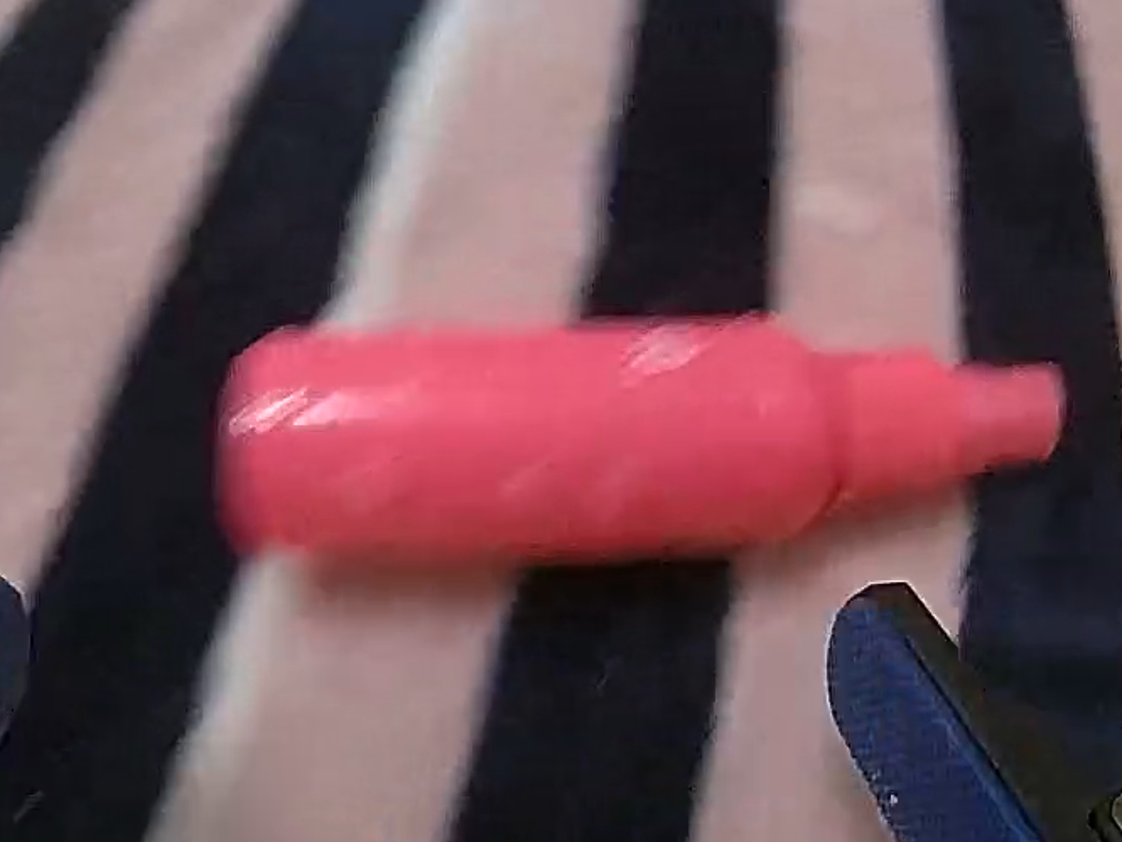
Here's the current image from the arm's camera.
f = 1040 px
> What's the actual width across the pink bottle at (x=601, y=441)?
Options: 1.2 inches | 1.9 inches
1.2 inches
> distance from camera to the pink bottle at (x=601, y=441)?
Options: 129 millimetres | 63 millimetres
129 millimetres
